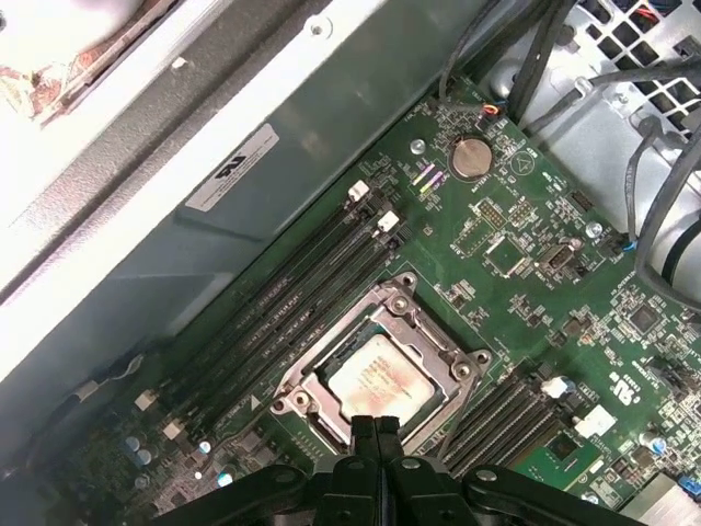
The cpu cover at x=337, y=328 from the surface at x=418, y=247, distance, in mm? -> 59 mm
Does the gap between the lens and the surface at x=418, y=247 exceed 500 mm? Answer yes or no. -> No
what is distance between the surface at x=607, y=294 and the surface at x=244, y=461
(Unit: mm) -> 210 mm
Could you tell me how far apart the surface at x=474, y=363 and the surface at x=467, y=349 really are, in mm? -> 8 mm
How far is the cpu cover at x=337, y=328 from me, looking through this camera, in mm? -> 226 mm
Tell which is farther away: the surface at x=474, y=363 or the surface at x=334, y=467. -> The surface at x=474, y=363
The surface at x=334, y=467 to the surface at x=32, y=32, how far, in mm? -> 266 mm
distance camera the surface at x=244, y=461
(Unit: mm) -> 229 mm
